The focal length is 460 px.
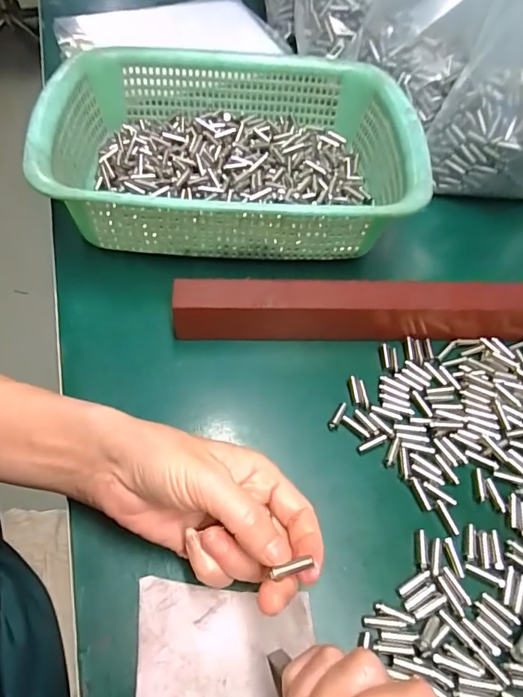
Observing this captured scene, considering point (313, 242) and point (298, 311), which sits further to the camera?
point (313, 242)

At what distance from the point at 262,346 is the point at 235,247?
0.084 metres

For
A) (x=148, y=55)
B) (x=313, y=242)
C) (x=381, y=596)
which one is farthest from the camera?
(x=148, y=55)

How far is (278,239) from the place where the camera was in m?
0.357

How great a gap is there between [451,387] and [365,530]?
0.122m

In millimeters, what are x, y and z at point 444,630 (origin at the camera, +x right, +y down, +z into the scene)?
(95, 149, 237)

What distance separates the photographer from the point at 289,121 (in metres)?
0.469

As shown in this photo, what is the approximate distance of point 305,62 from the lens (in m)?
0.444

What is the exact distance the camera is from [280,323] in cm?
32.9

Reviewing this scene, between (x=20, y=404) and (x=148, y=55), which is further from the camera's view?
(x=148, y=55)

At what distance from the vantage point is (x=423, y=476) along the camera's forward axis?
0.285 m

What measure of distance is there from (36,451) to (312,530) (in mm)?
152

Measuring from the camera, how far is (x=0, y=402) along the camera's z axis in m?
0.254

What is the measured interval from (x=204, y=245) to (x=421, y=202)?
16.2cm

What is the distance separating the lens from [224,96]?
461mm

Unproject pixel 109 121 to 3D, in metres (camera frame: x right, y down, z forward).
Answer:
(-0.150, -0.220, 0.453)

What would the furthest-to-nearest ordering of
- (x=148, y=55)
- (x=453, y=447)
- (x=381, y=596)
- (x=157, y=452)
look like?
(x=148, y=55) > (x=453, y=447) > (x=381, y=596) > (x=157, y=452)

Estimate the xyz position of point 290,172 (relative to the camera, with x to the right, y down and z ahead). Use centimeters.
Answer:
(2.5, -15.5, 41.5)

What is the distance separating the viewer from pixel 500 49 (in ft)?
1.379

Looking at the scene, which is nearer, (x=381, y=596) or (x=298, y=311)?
(x=381, y=596)

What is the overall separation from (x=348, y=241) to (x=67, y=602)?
379 mm

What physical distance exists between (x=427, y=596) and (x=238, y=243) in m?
0.267

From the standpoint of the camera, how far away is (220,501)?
8.10 inches
